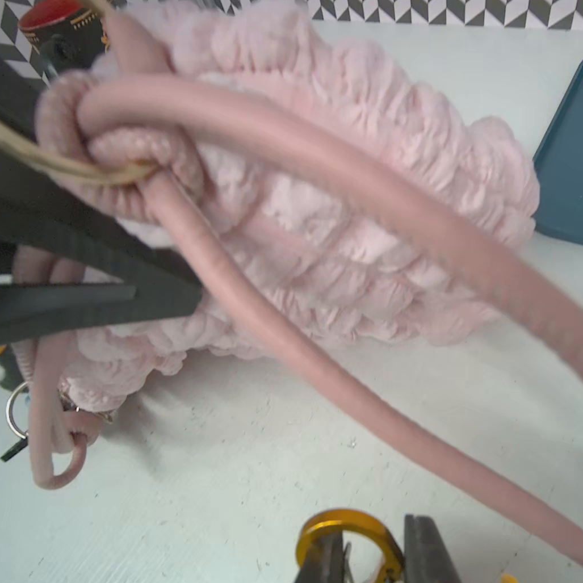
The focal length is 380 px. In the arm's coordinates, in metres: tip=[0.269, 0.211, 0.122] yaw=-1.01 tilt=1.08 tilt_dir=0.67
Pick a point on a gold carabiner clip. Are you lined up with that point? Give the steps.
Gold carabiner clip: at (344, 517)
Going straight down, the gripper lands at: (355, 533)
Offset right in the image ≈ -0.001 m
Offset up in the image ≈ 0.003 m
Image right, in the arm's axes = (cos(yaw), sin(yaw)) = (cos(-1.01), sin(-1.01)) = (0.532, -0.847)
Image up, in the arm's axes = (-sin(yaw), cos(yaw)) = (0.847, 0.532)
Move = offset right × image right + offset up × image up = -0.001 × (0.532, -0.847) + 0.003 × (0.847, 0.532) = (0.002, 0.002) m
Target = tip + move = (0.269, 0.211) + (0.002, 0.002) = (0.271, 0.213) m
Length of the move = √(0.002² + 0.002²) = 0.003 m
Lined up (within 0.02 m)? 0.003 < 0.02, so yes
